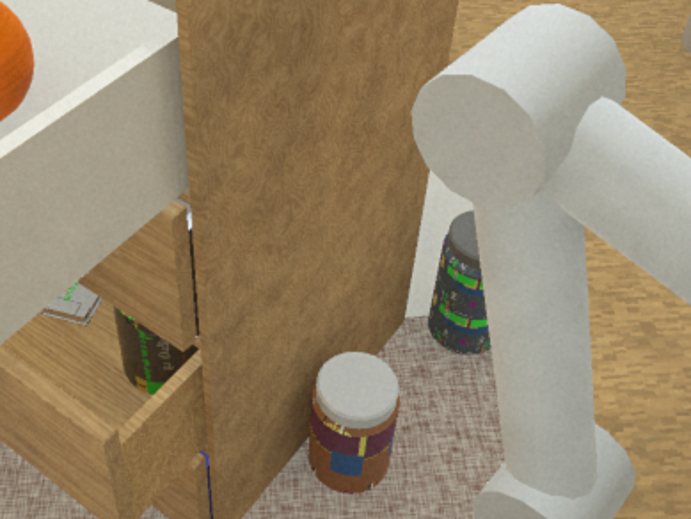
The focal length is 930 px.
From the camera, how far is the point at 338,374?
721 millimetres

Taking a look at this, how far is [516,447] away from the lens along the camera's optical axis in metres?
0.55

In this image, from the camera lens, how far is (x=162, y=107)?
418mm

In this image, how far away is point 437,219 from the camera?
1.00 meters

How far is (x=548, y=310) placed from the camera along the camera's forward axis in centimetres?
47.9

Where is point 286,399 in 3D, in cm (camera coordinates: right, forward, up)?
(-4.5, 71.6, -10.5)

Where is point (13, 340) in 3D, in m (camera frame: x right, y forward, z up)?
(-0.252, 0.693, -0.062)

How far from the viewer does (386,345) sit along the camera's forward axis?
2.891ft

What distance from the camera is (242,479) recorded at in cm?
71.3

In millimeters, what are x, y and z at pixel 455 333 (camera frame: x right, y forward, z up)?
(97, 854, -65)

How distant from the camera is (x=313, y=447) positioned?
756 millimetres

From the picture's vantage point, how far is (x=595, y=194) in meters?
0.42
